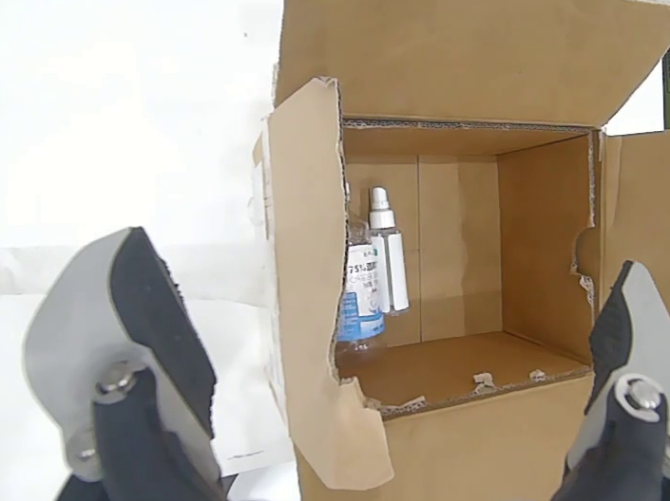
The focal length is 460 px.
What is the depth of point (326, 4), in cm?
25.2
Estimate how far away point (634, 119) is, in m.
0.655
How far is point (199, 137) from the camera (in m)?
0.444
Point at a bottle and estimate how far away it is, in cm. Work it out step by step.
Location: (382, 224)
Edges: (376, 186), (399, 313)
Span in pixels = sqrt((399 - 376)^2 + (313 - 186)^2) = 129 px
Actual span ≈ 13.9 cm
Distance = focal length * actual span / span in pixels = 460 * 13.9 / 129 = 49.6 cm
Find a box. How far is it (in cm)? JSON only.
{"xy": [463, 88], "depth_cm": 33.8}
